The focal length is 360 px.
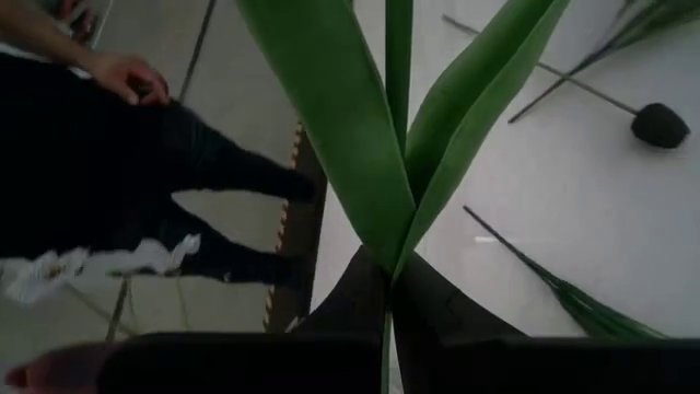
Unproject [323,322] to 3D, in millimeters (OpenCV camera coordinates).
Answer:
(-5, 21, 61)

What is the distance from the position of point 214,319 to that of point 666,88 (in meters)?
1.64

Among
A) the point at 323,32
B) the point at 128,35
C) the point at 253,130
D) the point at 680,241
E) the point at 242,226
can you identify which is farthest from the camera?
the point at 128,35

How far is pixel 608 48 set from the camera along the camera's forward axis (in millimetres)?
380

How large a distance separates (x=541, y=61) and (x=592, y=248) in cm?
22.5

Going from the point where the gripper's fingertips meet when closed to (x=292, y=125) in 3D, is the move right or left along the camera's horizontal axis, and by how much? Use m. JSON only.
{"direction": "left", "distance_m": 0.326}

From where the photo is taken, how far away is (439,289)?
76 millimetres

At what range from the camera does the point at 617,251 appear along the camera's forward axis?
1.070 feet

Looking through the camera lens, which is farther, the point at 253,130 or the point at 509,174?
the point at 253,130

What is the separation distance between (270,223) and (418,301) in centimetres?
161.3

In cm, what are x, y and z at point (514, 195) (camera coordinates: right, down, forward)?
(17.5, -0.4, 38.5)

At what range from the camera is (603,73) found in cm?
38.1

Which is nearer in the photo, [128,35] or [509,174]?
[509,174]

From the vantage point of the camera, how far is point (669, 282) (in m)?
0.30

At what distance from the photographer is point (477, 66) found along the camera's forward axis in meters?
0.10

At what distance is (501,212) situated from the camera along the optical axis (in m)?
0.39

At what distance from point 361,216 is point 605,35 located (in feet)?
1.48

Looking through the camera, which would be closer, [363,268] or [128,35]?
[363,268]

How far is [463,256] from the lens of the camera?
0.39 meters

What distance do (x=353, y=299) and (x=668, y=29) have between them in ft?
1.57

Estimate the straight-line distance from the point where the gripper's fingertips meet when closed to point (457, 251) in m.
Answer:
0.31

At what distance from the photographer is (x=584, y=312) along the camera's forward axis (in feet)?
1.02

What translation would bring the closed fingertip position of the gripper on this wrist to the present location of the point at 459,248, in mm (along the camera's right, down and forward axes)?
(108, 37, 284)

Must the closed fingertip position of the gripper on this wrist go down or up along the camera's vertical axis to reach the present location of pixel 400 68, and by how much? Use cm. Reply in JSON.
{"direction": "up", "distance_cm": 5.0}

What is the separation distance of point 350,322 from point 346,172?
3.3 cm

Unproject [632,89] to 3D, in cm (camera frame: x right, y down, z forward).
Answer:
(28.8, -11.3, 36.3)

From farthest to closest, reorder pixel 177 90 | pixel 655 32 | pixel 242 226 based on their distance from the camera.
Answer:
pixel 177 90, pixel 242 226, pixel 655 32
